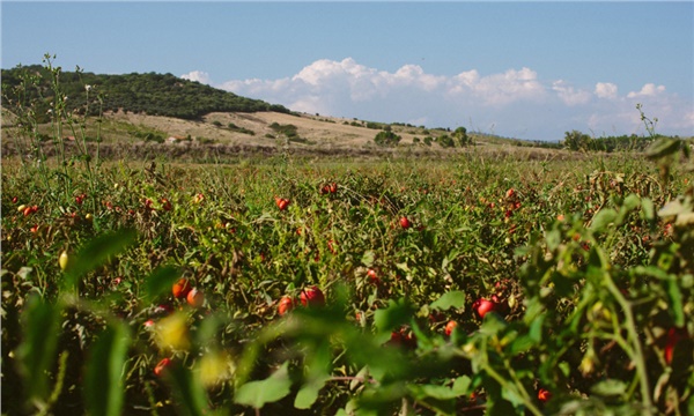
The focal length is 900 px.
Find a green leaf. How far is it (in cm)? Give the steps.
Pixel: (38, 344)
Opposite edges: (34, 398), (41, 298)
Size in pixels = sqrt((41 - 34)**2 + (398 - 298)**2) = 100 px
Physical size ~ 6.0 cm
Depth = focal length * physical size / size in pixels = 900 * 6.0 / 100 = 54.0 cm
